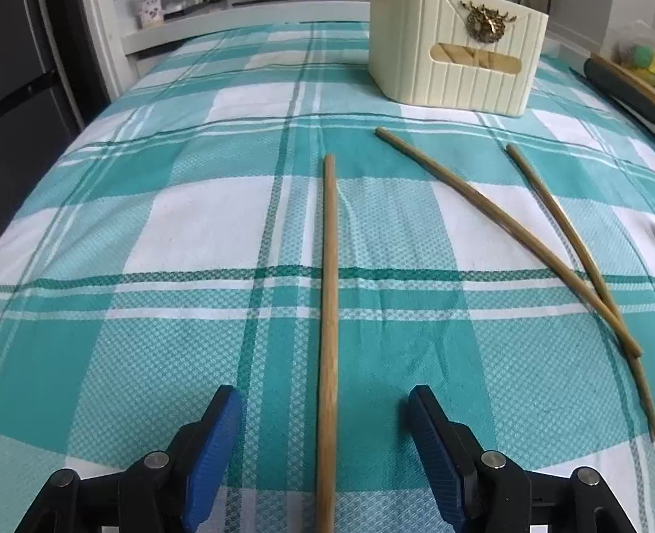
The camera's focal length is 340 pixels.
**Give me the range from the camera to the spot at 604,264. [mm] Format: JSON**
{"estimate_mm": 169}

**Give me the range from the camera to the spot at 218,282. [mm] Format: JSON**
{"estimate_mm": 160}

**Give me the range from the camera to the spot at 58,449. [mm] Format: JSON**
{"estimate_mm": 99}

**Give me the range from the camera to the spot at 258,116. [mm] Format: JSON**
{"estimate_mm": 279}

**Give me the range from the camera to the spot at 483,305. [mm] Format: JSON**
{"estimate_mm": 150}

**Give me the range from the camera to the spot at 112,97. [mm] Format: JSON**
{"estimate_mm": 616}

